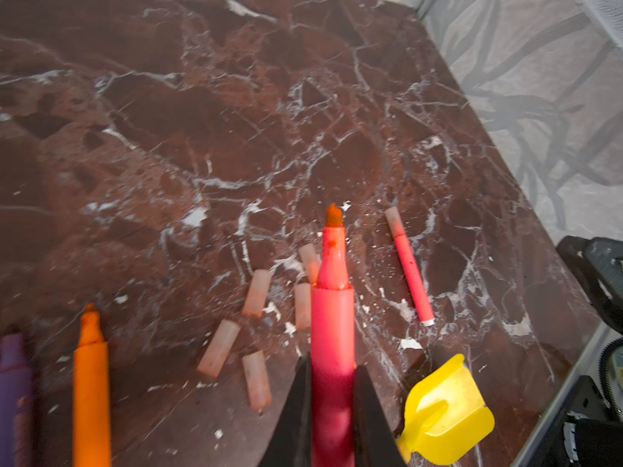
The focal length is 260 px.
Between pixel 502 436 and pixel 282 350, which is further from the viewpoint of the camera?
pixel 502 436

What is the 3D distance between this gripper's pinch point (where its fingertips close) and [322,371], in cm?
1.9

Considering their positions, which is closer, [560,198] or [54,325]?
[54,325]

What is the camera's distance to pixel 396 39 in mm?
496

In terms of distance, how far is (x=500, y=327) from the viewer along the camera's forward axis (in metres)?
0.325

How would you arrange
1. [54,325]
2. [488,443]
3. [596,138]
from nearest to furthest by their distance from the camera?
[54,325], [488,443], [596,138]

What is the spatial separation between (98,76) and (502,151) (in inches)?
27.14

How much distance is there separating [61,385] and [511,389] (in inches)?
16.61

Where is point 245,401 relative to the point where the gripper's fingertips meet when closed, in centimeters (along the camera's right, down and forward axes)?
(-5.7, 6.9, 11.1)

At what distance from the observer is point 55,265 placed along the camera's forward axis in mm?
198

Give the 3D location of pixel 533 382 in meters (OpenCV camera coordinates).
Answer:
(0.286, 0.179, 0.313)

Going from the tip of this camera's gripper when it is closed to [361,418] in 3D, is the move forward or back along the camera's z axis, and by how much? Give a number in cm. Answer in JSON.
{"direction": "back", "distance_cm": 3.0}

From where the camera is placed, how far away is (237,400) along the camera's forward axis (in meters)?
0.204

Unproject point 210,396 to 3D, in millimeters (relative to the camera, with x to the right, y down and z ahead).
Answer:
(-73, 111, 199)

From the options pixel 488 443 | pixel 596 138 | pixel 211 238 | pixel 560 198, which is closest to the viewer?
pixel 211 238

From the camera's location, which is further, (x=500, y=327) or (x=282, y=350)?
(x=500, y=327)

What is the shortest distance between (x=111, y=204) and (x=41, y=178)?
0.046m

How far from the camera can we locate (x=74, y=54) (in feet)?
0.848

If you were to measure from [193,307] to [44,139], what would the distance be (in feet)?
0.554

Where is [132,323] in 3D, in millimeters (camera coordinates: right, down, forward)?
(-126, 60, 200)

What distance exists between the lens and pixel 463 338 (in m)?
0.299

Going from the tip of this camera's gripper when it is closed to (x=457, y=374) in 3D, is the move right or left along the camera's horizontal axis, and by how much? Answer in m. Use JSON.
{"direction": "right", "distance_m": 0.142}

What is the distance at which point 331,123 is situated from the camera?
1.138 ft

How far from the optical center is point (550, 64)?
45.2 centimetres

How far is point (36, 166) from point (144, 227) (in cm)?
8.3

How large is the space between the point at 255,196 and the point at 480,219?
0.346 m

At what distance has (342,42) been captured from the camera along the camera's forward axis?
424 mm
